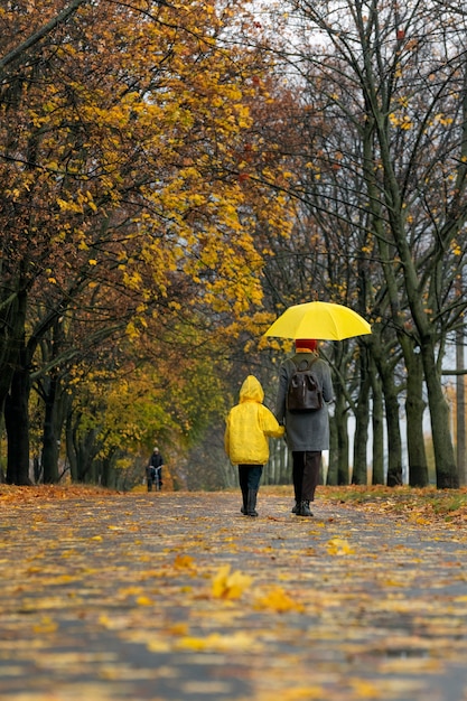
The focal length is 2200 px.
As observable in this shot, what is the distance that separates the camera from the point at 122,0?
3703cm

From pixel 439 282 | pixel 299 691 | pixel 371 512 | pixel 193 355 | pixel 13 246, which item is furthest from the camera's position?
pixel 193 355

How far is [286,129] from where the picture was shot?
159ft

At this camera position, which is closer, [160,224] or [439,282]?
[160,224]

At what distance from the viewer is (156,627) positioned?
8805mm

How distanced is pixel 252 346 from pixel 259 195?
104 ft

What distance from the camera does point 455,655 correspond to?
7.96 meters

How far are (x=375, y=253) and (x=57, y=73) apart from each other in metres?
27.2

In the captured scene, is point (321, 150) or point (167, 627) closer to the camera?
point (167, 627)

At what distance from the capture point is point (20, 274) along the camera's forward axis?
41.4 meters

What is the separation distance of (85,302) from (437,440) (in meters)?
19.9

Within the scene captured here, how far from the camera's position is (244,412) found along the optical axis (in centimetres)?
2608

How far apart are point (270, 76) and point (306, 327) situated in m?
18.2

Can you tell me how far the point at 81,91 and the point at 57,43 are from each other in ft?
3.82

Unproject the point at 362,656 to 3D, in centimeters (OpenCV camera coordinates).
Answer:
(45, 108, 775)

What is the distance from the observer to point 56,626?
29.0 ft

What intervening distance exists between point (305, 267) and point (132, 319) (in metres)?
19.8

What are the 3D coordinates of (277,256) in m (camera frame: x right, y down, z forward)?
(0.97, -2.07, 48.81)

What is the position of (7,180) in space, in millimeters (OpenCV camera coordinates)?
(-3458, -2594, 33656)

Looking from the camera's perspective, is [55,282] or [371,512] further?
[55,282]

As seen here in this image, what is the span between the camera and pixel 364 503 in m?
37.5

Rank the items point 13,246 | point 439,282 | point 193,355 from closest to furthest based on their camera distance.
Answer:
1. point 13,246
2. point 439,282
3. point 193,355

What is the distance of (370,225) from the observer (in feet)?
198
